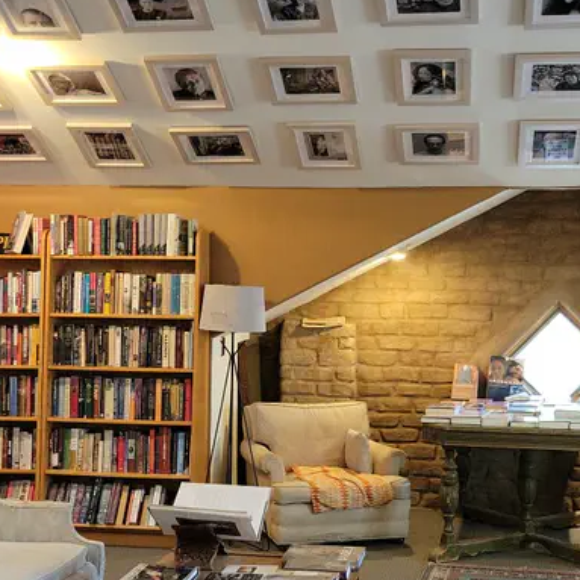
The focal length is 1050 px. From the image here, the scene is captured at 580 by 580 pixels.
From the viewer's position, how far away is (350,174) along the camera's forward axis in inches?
257

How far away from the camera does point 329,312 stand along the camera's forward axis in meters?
7.88

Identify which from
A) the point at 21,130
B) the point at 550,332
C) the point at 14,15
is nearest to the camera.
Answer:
the point at 14,15

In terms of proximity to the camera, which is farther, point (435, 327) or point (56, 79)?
point (435, 327)

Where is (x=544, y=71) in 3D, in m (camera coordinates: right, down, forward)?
(1.33, -1.14, 5.51)

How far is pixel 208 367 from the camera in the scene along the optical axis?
21.3ft

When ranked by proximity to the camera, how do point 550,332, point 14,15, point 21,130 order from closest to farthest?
1. point 14,15
2. point 21,130
3. point 550,332

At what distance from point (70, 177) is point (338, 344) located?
2.26 meters

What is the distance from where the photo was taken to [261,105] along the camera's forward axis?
598cm

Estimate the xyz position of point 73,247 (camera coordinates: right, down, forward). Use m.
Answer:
(-1.34, -0.26, 6.59)

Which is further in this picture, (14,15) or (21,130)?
(21,130)

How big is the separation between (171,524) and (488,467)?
373 centimetres

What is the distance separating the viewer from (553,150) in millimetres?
6086

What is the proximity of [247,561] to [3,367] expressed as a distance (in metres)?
2.80

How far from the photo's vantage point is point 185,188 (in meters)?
6.73

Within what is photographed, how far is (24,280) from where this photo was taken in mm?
6614

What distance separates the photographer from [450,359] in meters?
7.77

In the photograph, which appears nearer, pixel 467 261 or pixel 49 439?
pixel 49 439

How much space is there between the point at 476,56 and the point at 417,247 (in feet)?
8.39

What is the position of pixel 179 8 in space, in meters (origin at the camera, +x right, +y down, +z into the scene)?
(-0.55, -1.41, 5.32)

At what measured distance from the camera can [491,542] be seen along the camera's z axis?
6258mm

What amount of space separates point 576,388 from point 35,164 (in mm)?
4096

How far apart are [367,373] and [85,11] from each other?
356 cm
